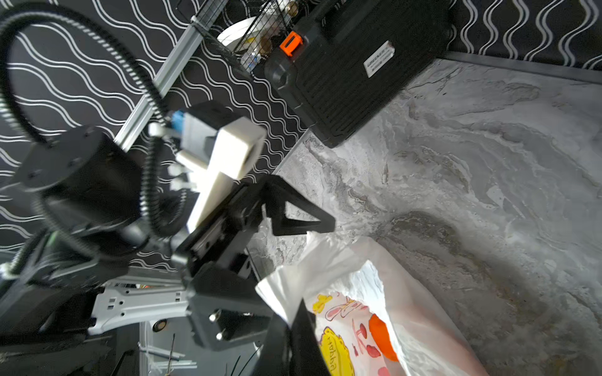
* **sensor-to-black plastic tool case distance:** 43.0 centimeters
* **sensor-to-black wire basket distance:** 38.4 centimeters
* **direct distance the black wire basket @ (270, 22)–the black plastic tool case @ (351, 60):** 17.2 centimeters
